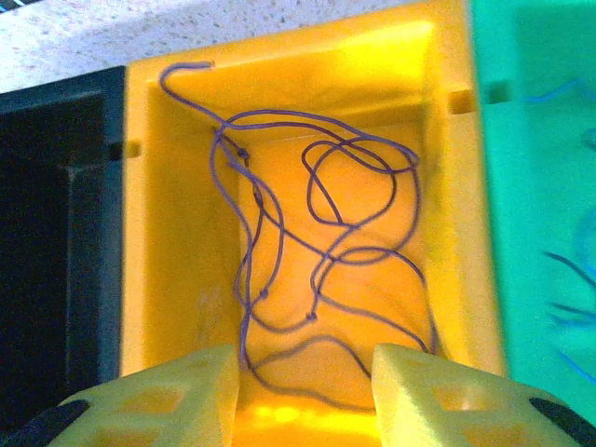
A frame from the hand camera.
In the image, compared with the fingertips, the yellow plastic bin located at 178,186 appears higher.
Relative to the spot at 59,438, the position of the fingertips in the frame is higher.
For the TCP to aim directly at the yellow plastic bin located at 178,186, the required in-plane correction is 5 centimetres to the left and 2 centimetres up.
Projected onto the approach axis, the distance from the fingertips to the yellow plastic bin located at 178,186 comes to 7 centimetres.
